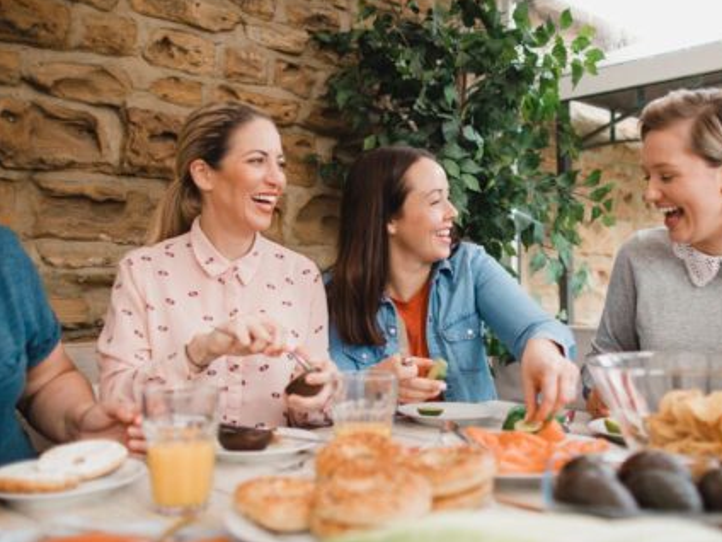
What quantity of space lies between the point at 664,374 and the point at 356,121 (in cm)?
208

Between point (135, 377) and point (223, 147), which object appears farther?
point (223, 147)

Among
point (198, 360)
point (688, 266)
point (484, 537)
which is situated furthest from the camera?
point (688, 266)

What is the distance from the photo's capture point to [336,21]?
318cm

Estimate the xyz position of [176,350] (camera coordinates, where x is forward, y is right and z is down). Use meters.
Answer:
(1.80, -0.45, 0.19)

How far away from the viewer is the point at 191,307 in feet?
6.08

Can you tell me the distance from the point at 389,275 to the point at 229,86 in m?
1.01

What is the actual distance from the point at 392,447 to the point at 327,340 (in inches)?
44.7

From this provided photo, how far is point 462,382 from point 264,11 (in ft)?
5.45

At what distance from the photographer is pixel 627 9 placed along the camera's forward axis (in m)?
3.38

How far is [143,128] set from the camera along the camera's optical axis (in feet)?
8.42

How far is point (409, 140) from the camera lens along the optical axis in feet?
9.47

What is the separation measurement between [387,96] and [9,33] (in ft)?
4.81

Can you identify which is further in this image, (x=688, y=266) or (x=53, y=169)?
(x=53, y=169)

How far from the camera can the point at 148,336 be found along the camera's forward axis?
1.78m

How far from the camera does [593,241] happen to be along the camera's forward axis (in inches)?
146

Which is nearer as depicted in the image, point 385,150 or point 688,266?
point 688,266

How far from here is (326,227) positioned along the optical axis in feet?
10.3

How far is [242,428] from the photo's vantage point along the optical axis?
4.10 ft

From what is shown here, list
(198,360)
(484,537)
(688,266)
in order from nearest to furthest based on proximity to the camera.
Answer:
(484,537) < (198,360) < (688,266)

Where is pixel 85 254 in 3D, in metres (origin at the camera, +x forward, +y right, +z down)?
(2.46, -0.91, -0.05)

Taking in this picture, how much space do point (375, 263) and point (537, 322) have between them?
59 cm

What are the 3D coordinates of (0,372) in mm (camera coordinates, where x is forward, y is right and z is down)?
(1337, -647, 181)
